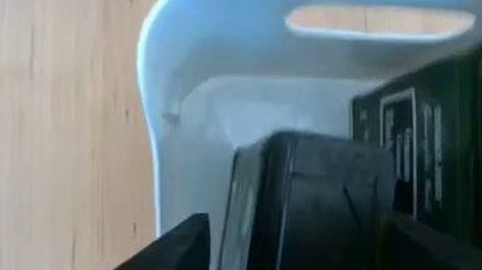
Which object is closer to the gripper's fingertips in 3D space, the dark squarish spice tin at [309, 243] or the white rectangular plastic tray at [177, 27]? The dark squarish spice tin.
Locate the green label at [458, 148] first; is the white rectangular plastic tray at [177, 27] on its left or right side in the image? Left.
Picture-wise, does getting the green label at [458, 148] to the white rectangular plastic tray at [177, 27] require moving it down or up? Up.
